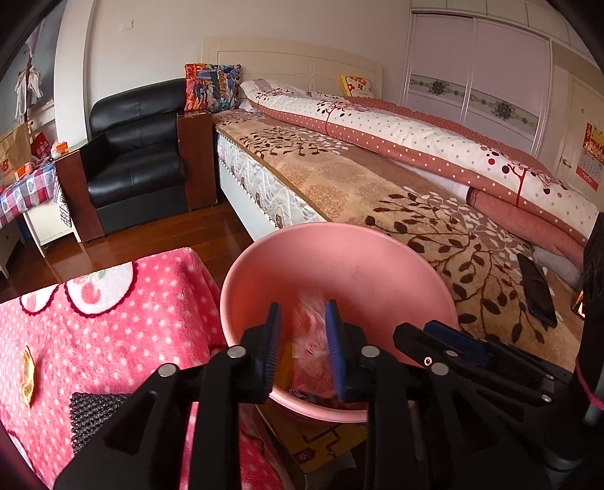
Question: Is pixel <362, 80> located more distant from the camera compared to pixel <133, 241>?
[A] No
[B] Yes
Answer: B

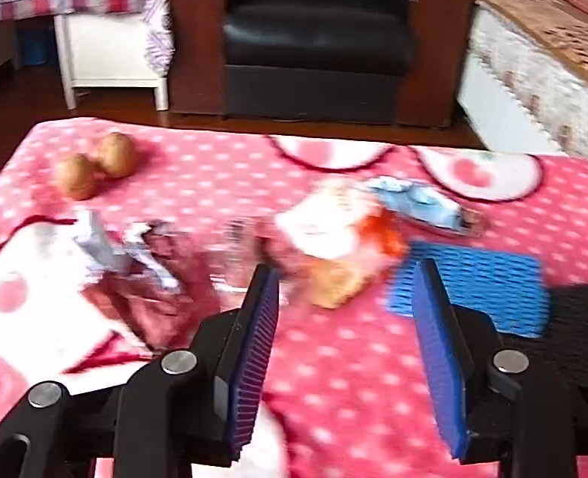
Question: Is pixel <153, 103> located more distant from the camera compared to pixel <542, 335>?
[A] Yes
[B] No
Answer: A

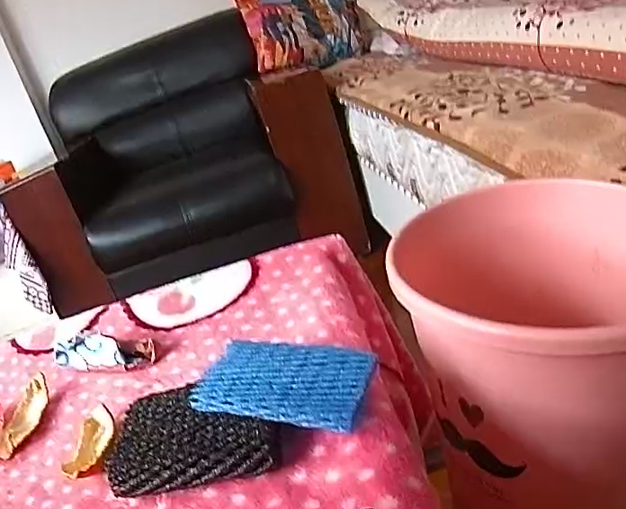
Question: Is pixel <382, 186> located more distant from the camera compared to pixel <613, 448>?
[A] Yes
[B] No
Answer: A

